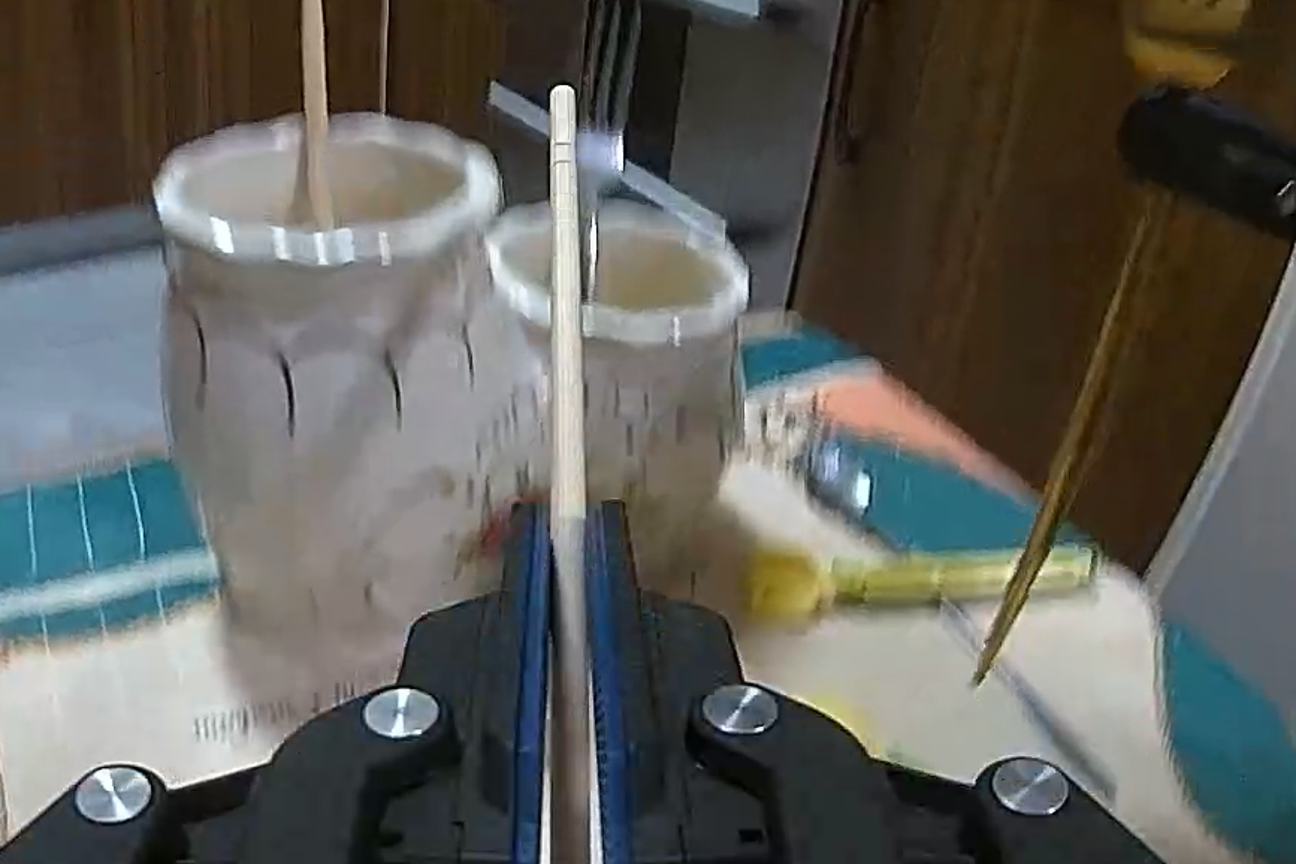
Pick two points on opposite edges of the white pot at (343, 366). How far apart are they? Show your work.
Physical size: about 8.9 cm
Edge pixels: (168, 419), (520, 358)
Apparent size = sqrt((520 - 168)^2 + (419 - 358)^2) = 357 px
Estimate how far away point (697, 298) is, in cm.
28.4
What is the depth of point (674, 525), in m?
0.273
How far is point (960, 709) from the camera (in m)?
0.244
